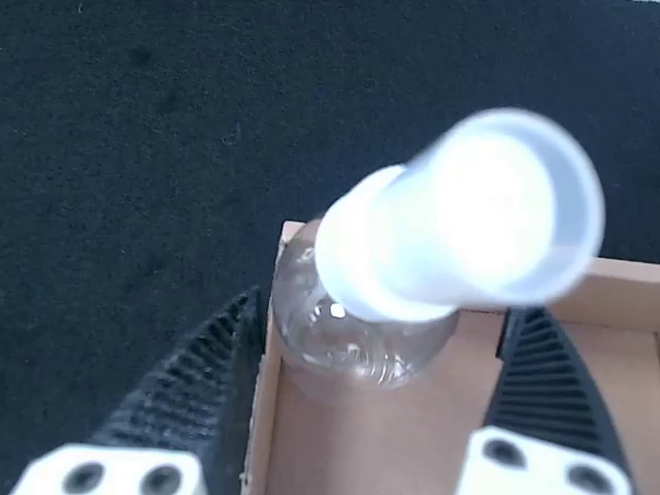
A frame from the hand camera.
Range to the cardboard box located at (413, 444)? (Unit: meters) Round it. 0.16 m
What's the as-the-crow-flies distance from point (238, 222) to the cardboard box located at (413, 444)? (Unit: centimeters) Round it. 11 cm
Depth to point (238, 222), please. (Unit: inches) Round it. 8 in
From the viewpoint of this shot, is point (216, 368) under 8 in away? yes
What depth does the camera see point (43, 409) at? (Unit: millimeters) 167 mm
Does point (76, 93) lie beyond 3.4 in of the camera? yes
